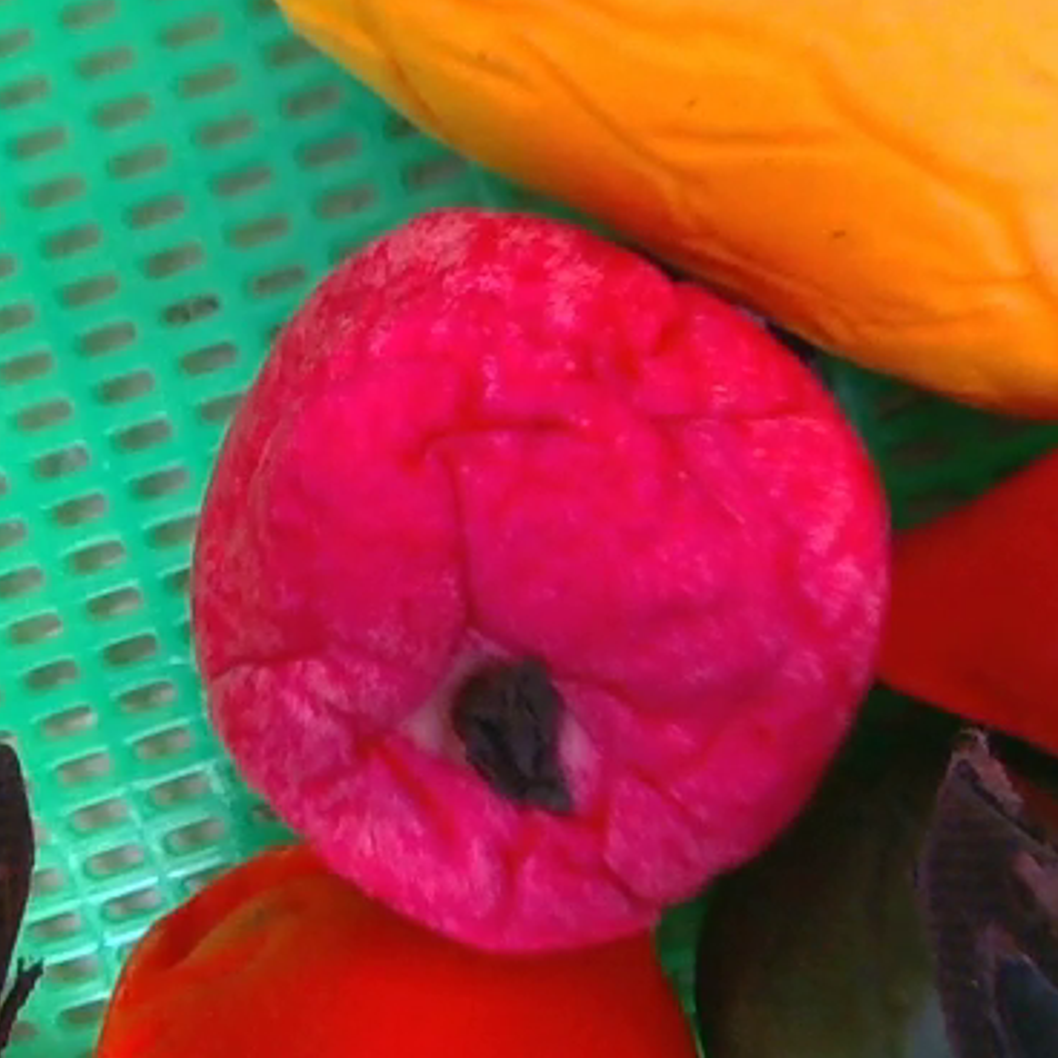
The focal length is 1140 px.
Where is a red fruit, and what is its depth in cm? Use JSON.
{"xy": [539, 593], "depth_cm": 8.7}
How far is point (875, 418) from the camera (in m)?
0.142
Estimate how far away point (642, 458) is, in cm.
8.7
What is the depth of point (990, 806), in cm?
8.1
